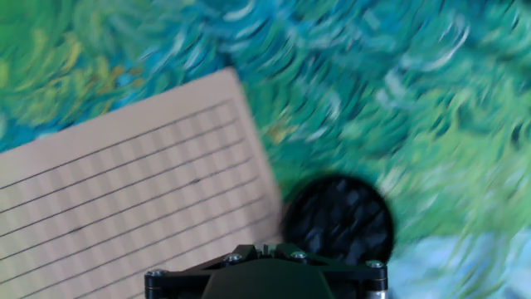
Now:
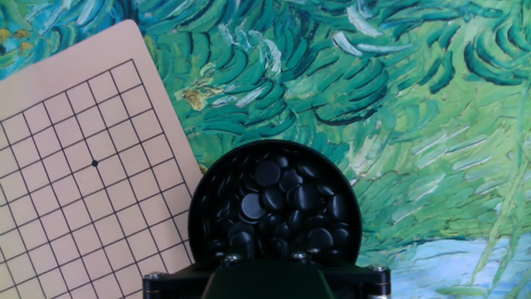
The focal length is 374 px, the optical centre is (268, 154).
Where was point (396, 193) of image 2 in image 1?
[408, 205]
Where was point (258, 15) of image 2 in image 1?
[325, 73]
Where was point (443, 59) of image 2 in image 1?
[444, 114]
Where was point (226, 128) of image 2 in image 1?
[297, 156]
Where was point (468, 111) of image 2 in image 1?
[456, 152]
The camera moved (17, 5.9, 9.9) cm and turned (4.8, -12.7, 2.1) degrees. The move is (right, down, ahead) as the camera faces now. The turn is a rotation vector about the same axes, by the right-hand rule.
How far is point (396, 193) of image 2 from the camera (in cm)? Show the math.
Match in image 1: (408, 205)
Lens distortion: small
Corrected for the turn = (408, 205) rotated by (-4.8, 12.7, -2.1) degrees = (519, 238)
Parallax in x = 519 - 396 = 123 px
Pixels from centre = 519 - 268 = 251 px
Depth = (focal length · move right - pixels from centre · move ahead) / parallax = (374 · 17 - 251 · 9.9) / 123 = (6358 - 2484.9) / 123 = 3873.1 / 123 = 31.5 cm
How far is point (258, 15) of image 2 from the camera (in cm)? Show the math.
Match in image 1: (325, 73)
Lens distortion: small
Corrected for the turn = (325, 73) rotated by (-4.8, 12.7, -2.1) degrees = (410, 98)
Parallax in x = 410 - 258 = 152 px
Pixels from centre = 410 - 268 = 142 px
Depth = (focal length · move right - pixels from centre · move ahead) / parallax = (374 · 17 - 142 · 9.9) / 152 = (6358 - 1405.8) / 152 = 4952.2 / 152 = 32.6 cm
